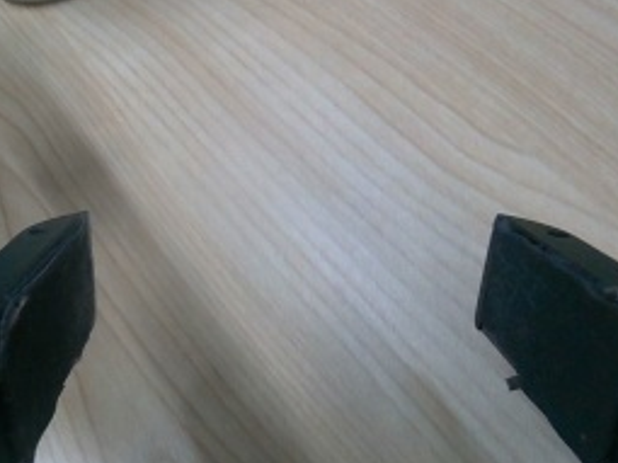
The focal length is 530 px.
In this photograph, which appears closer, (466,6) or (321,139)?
(321,139)

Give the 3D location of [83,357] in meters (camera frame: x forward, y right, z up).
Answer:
(0.127, -0.057, -0.032)

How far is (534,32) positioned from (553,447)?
0.136m

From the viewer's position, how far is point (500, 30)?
0.191 metres

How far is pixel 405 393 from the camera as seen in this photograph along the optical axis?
125 millimetres

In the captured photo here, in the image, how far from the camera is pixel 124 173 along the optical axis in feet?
0.520

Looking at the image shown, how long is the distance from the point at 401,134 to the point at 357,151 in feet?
0.049

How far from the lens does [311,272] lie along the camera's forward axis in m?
0.141

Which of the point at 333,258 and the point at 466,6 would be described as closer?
the point at 333,258

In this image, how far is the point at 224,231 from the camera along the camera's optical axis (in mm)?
148

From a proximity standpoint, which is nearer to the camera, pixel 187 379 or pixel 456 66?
pixel 187 379

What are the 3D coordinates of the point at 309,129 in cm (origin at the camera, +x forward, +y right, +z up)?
(16.8, 0.0, 3.2)

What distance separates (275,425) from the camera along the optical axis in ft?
0.396

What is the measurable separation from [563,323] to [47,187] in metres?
0.142

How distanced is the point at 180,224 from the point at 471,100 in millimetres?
99

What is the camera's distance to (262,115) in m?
0.171

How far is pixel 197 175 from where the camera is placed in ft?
0.519

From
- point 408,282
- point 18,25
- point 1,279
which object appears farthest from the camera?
point 18,25

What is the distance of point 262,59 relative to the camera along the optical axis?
0.185 m

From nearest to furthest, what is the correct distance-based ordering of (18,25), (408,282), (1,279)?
(1,279)
(408,282)
(18,25)

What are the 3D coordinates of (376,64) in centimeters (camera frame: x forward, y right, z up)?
(18.3, 2.2, 5.7)

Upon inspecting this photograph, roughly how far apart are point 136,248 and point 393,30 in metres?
0.120

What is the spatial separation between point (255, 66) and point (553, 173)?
0.326 feet
